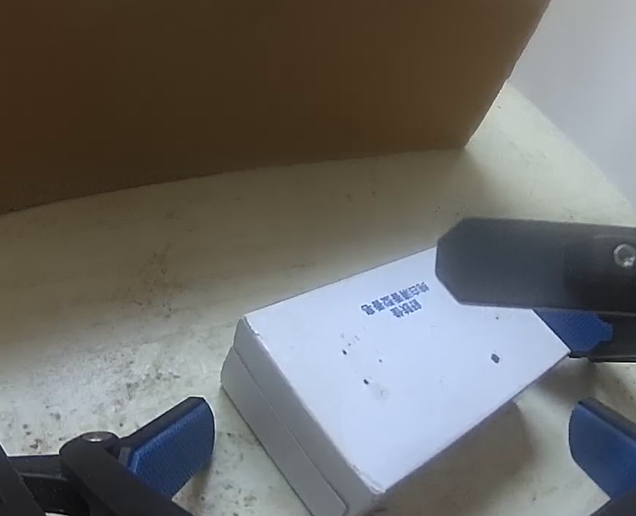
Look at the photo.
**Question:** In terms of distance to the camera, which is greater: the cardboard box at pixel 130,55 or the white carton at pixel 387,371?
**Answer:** The cardboard box is further.

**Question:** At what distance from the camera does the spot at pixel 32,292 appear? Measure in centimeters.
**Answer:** Around 17.1cm.

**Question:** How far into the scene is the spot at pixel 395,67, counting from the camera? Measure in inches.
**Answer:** I'd estimate 9.6in.

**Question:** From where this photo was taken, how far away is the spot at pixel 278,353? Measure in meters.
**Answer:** Close to 0.139m.

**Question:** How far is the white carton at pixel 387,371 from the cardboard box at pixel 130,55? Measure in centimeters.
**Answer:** Just about 13.6cm.

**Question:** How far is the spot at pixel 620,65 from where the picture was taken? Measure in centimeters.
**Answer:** The spot at pixel 620,65 sits about 55.7cm away.

